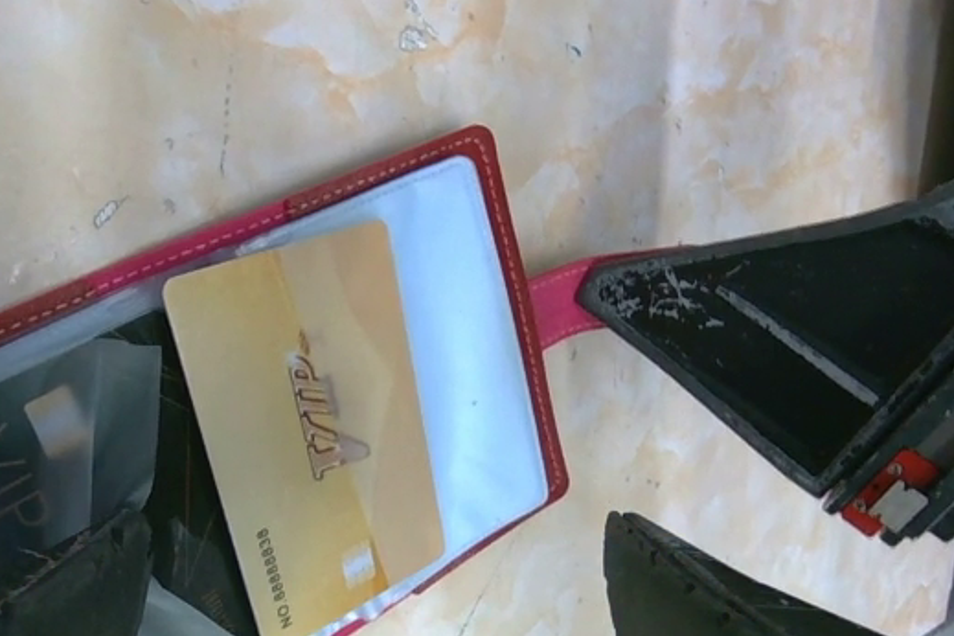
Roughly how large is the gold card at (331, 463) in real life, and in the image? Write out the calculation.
Real span ≈ 8.1 cm
Edge pixels: (271, 253), (369, 596)
Apparent span = √((369 − 271)² + (596 − 253)²) = 357 px
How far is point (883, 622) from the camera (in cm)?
43.4
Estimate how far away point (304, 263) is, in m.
0.165
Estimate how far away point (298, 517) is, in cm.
17.2
